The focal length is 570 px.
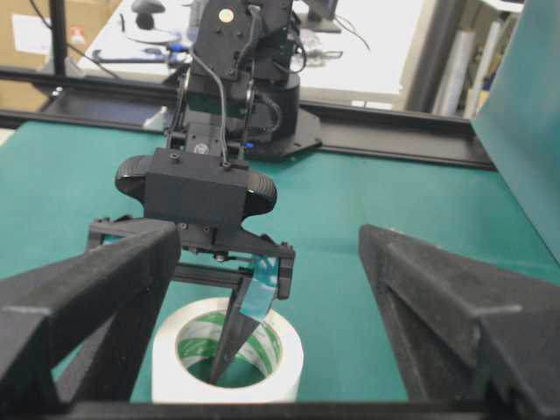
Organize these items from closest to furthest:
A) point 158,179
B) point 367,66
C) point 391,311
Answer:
point 391,311
point 158,179
point 367,66

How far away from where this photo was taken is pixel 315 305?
52.4 cm

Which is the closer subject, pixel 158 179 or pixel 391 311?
pixel 391 311

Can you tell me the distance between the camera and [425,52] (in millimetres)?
2868

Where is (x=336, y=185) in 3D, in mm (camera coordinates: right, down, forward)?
(77, -42, 731)

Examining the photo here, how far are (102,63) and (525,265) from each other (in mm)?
920

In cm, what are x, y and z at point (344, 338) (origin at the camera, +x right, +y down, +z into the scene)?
(5.9, 10.4, 49.4)

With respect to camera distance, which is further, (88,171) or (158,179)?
(88,171)

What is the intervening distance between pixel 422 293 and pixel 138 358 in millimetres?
63

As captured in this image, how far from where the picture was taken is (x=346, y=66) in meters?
1.354

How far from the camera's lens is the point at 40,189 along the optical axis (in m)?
0.628

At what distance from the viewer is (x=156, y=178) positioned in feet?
1.054

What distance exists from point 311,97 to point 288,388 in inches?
36.70

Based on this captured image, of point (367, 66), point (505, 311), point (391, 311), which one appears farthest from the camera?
point (367, 66)

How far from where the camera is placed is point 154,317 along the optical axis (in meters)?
0.137

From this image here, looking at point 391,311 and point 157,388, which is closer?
point 391,311

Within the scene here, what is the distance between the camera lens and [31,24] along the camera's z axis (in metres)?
2.513

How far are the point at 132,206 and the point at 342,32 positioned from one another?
1187mm

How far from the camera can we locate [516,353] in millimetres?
79

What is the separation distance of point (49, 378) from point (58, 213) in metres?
0.546

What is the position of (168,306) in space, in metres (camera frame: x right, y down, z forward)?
(-0.095, 0.077, 0.498)

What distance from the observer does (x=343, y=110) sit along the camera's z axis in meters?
0.931

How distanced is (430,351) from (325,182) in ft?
2.026
